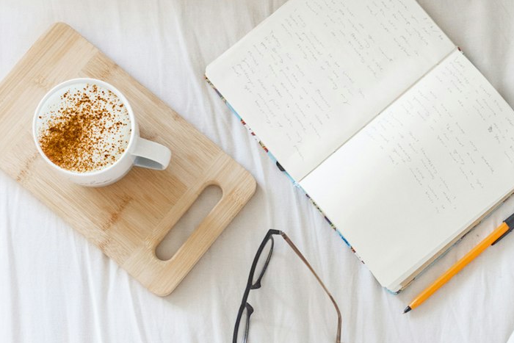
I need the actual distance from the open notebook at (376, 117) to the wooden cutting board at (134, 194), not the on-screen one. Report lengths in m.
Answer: Just about 0.233 m.
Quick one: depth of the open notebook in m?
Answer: Its depth is about 1.007 m.
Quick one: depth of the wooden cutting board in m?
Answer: It's roughly 0.988 m from the lens.
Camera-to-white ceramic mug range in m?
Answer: I'd estimate 0.932 m.
